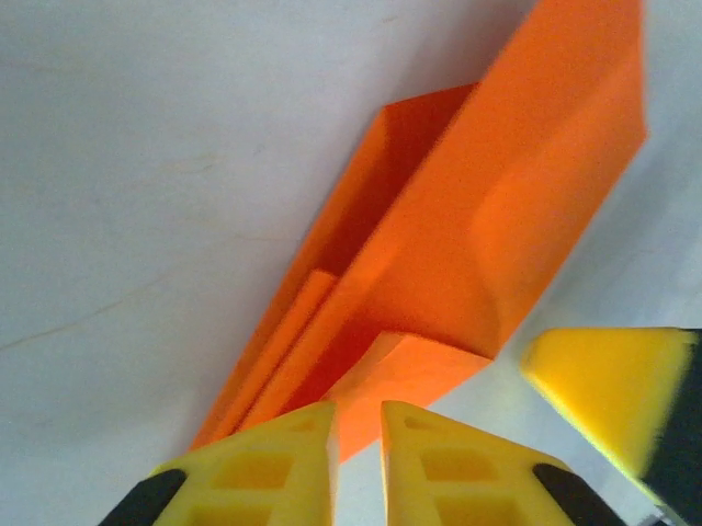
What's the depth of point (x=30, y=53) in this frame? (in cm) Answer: 6.5
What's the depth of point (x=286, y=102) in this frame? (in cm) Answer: 8.9
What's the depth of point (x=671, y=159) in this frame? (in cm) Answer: 19.3
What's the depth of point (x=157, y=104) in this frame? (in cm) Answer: 7.7
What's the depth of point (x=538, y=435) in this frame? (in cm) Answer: 20.9
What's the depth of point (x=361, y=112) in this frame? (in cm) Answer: 10.0
